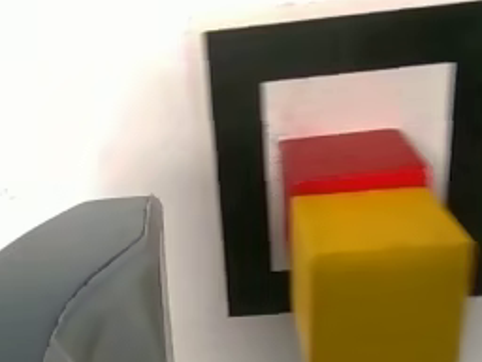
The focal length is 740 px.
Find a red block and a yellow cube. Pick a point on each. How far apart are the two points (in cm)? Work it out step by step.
Red block: pixel (369, 159), depth ≈ 22.3 cm
Yellow cube: pixel (381, 257), depth ≈ 18.4 cm
Offset across the image ≈ 3.2 cm
Depth offset = 22.3 − 18.4 = 3.9 cm
Total distance = √(offset across the image² + depth offset²) = √(3.2² + 3.9²) = 5.0 cm
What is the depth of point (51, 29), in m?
0.24
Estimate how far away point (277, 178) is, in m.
0.26
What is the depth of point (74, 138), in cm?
25.6
